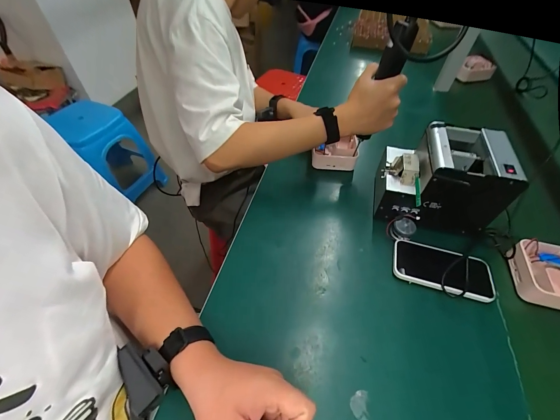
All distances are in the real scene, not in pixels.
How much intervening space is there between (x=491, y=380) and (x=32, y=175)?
553 millimetres

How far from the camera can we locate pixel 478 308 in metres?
0.396

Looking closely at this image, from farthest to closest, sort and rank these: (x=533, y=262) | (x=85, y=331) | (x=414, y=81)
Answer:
(x=414, y=81) → (x=533, y=262) → (x=85, y=331)

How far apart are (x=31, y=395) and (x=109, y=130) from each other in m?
1.511

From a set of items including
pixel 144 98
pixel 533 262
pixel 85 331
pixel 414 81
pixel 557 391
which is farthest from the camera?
pixel 414 81

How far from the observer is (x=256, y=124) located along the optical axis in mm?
460

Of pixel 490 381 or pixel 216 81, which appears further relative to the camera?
pixel 216 81

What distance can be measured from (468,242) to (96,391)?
57.2 cm

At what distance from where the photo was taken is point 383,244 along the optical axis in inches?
18.41

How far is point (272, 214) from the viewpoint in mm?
549

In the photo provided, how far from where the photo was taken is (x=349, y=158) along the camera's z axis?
1.842 ft

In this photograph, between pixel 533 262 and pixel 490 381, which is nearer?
pixel 490 381

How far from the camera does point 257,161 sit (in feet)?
1.599

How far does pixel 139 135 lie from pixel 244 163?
1.140 m

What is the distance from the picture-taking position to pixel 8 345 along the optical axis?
0.187 m

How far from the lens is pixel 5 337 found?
18.5 centimetres

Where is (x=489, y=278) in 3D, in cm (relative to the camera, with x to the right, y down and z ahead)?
(33.5, 10.9, 42.3)

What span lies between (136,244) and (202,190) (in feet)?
1.158

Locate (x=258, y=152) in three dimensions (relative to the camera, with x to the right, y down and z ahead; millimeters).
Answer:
(-37, -103, 471)

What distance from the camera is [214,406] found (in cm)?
27.3

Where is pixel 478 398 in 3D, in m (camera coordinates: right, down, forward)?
(0.261, 0.248, 0.349)

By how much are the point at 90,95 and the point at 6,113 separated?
1.780 m

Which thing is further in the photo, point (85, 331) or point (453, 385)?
point (453, 385)
